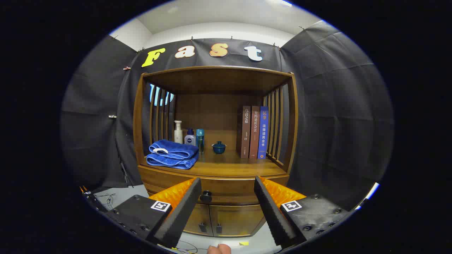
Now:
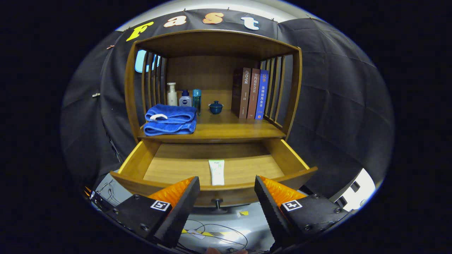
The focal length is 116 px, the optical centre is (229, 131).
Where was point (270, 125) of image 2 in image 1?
[271, 164]
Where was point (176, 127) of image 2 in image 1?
[174, 162]
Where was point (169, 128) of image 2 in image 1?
[168, 162]
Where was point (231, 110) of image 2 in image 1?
[234, 150]
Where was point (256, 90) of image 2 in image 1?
[257, 129]
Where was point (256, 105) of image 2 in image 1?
[258, 144]
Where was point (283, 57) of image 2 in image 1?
[280, 88]
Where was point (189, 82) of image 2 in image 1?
[196, 121]
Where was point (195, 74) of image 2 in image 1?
[201, 113]
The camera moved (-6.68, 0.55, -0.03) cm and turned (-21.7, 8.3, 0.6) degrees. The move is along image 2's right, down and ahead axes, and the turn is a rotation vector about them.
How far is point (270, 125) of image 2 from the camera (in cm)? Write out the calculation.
In image 1: (271, 164)
Lens distortion: too large to triangulate
Estimated depth ≈ 45.9 cm
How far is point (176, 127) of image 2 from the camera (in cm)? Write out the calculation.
In image 1: (174, 162)
Lens distortion: too large to triangulate
Estimated depth ≈ 33.5 cm
